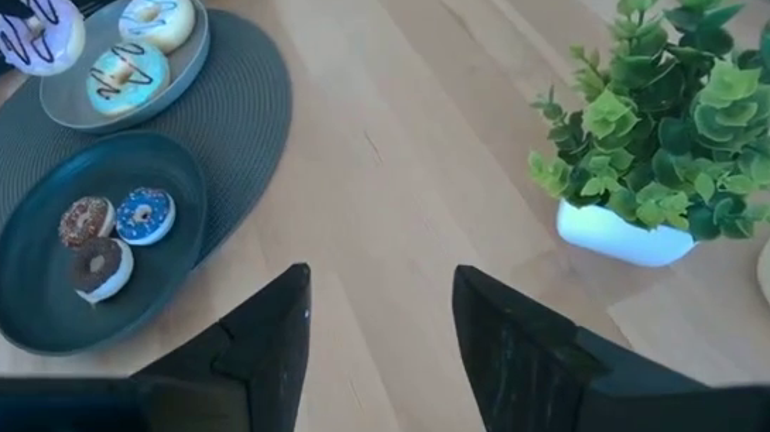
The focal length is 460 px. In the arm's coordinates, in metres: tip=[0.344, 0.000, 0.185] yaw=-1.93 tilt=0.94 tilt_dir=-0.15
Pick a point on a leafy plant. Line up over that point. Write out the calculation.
Leafy plant: at (671, 146)
Going straight down, the gripper lands at: (450, 415)
Gap right in the image ≈ 0.108 m
Gap up in the image ≈ 0.083 m
Image right, in the arm's axes = (cos(yaw), sin(yaw)) = (cos(-1.93), sin(-1.93)) = (-0.352, -0.936)
Image up, in the arm's axes = (-sin(yaw), cos(yaw)) = (0.936, -0.352)
Move = gap right * image right + gap up * image up = 0.108 * (-0.352, -0.936) + 0.083 * (0.936, -0.352) = (0.040, -0.130) m
Goal = tip + move = (0.344, 0.000) + (0.040, -0.130) = (0.384, -0.130) m
Length of the move = sqrt(0.040^2 + (-0.130)^2) = 0.136 m
Lined up before moving (within 0.02 m)? 0.136 >= 0.02, so no
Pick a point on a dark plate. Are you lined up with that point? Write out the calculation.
Dark plate: at (50, 322)
Going straight down, the gripper lands at: (450, 415)
Gap right in the image ≈ -0.290 m
Gap up in the image ≈ 0.072 m
Image right, in the arm's axes = (cos(yaw), sin(yaw)) = (cos(-1.93), sin(-1.93)) = (-0.352, -0.936)
Image up, in the arm's axes = (-sin(yaw), cos(yaw)) = (0.936, -0.352)
Move = gap right * image right + gap up * image up = -0.290 * (-0.352, -0.936) + 0.072 * (0.936, -0.352) = (0.169, 0.246) m
Goal = tip + move = (0.344, 0.000) + (0.169, 0.246) = (0.513, 0.246) m
Length of the move = sqrt(0.169^2 + 0.246^2) = 0.298 m
Lined up (within 0.02 m)? 0.298 >= 0.02, so no
